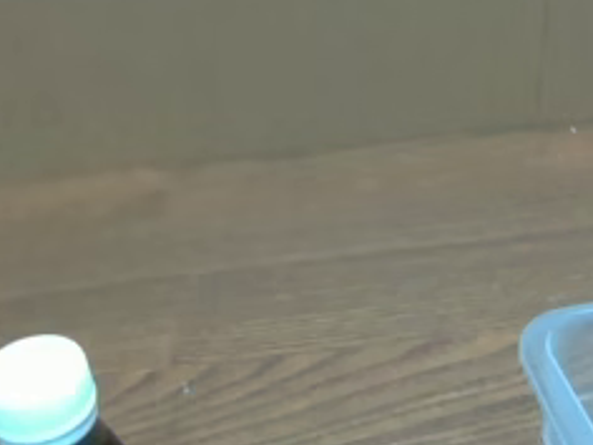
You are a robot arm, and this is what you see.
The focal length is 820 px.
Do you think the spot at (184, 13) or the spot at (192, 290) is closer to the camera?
The spot at (192, 290) is closer to the camera.
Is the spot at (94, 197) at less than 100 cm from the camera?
Yes
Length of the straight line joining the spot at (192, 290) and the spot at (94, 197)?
15.7 cm or so.
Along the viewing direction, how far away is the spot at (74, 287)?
It's 47.6 cm away.
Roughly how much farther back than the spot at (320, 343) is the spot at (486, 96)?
By about 20.5 cm.
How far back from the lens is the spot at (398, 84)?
It's roughly 60.3 cm from the lens.
